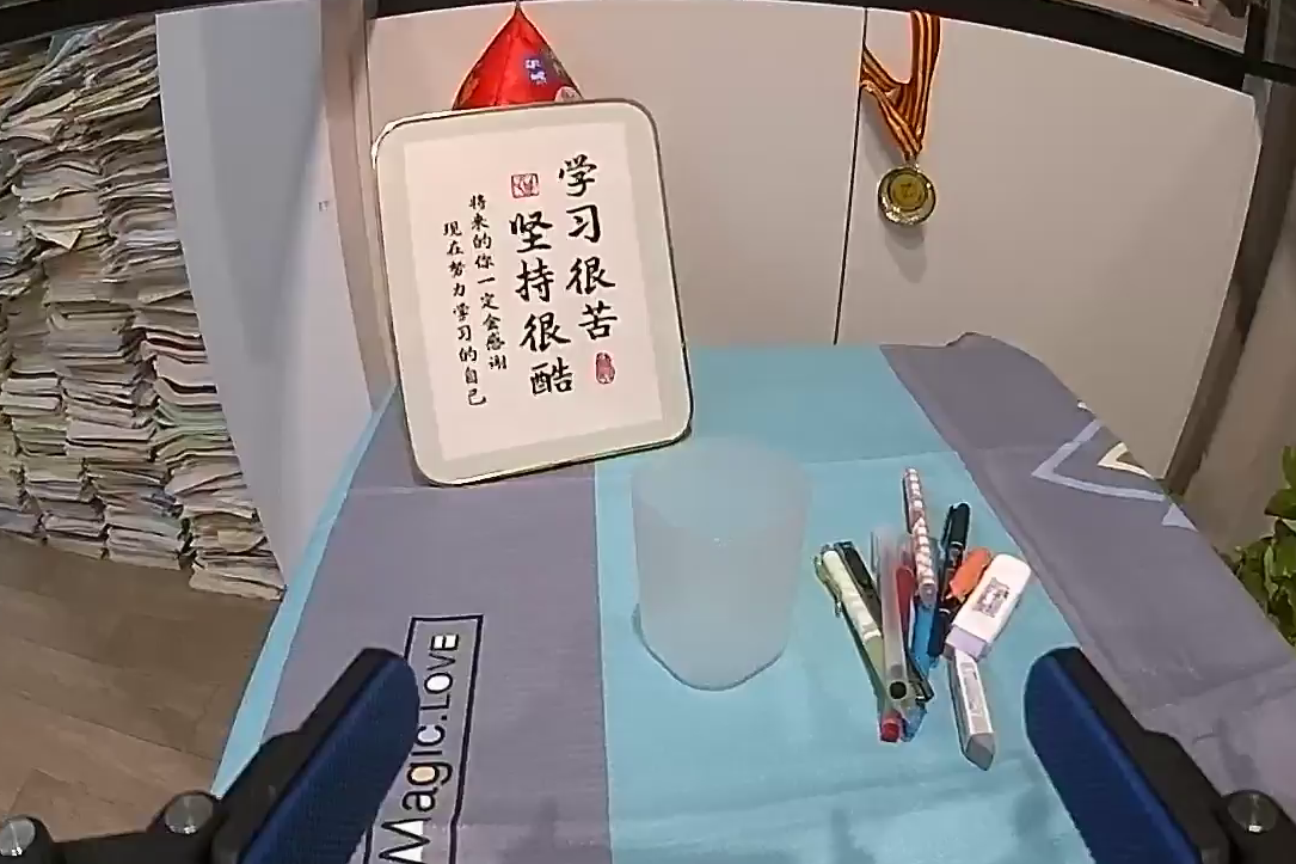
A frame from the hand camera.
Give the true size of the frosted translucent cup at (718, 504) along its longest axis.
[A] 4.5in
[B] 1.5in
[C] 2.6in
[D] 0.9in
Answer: A
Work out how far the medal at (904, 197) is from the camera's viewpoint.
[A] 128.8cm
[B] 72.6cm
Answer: B
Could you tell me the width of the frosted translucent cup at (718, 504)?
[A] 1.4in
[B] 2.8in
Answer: B
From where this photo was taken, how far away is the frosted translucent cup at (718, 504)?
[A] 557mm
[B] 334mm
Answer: B
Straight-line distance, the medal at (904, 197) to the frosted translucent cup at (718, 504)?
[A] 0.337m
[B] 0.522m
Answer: B
